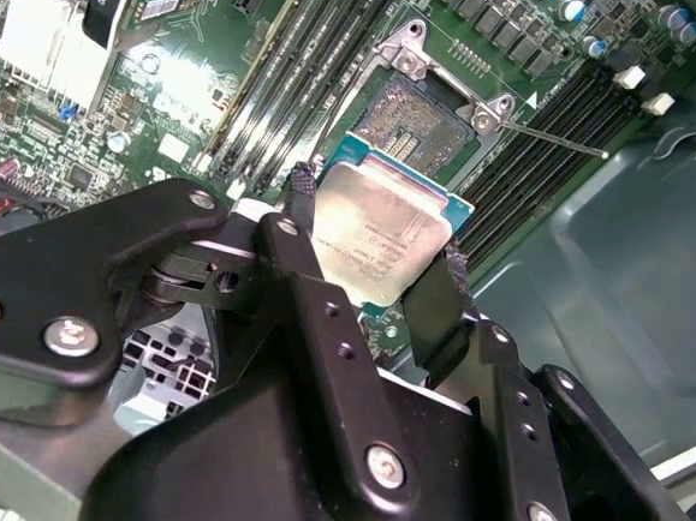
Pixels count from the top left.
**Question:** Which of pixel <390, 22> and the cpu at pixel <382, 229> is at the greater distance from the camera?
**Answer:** pixel <390, 22>

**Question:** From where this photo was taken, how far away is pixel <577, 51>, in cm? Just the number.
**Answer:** 21.9

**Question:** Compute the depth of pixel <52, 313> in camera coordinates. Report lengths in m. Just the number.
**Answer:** 0.061

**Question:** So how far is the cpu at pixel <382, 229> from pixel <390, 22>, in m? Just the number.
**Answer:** 0.119

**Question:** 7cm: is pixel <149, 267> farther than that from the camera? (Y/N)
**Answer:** Y.

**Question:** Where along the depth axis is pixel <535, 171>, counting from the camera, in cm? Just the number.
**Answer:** 24.8

